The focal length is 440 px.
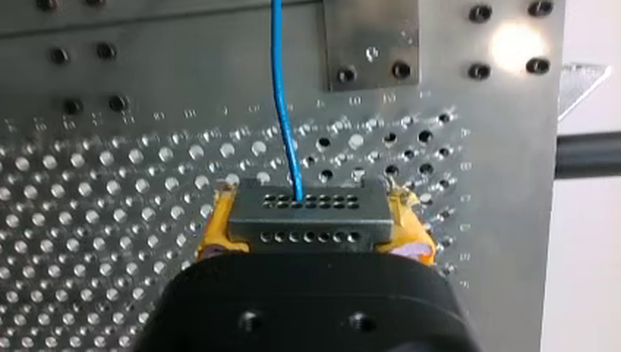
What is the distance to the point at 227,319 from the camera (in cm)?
7.5

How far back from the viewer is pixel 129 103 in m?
0.271

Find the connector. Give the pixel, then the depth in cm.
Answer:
(305,216), 12.4 cm

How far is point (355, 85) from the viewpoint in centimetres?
25.2

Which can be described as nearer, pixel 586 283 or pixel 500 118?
pixel 500 118

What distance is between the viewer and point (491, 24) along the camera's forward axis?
0.235m

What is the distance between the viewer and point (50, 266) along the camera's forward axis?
31.5cm

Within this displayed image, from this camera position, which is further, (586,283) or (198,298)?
(586,283)

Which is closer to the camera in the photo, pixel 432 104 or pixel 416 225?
pixel 416 225

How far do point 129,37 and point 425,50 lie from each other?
0.560 feet

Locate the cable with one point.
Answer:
(280, 85)

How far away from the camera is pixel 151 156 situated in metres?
0.280

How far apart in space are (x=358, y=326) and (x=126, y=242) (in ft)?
0.872

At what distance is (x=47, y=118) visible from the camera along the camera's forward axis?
280 millimetres

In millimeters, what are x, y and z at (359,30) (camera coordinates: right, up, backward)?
(27, 82, -240)

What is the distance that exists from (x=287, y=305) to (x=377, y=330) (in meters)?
0.016

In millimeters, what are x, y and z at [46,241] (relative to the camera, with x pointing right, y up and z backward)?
(-186, -43, -311)

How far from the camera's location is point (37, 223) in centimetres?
30.6

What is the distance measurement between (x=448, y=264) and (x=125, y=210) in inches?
8.49
